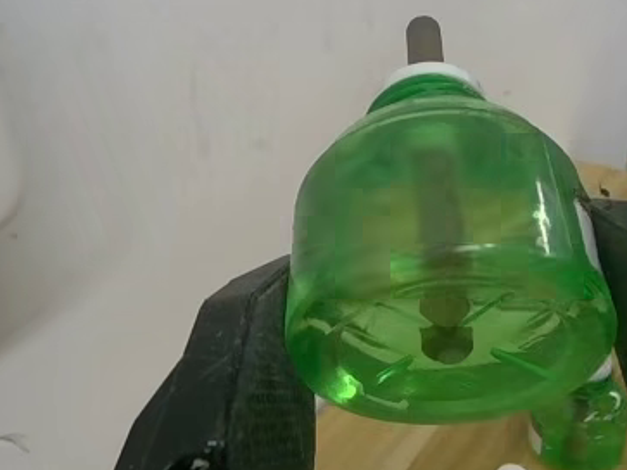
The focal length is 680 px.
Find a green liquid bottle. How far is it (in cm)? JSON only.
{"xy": [443, 277], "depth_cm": 7.7}
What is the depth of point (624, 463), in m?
0.295
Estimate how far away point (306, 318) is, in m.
0.083
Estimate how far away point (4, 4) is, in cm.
18.0
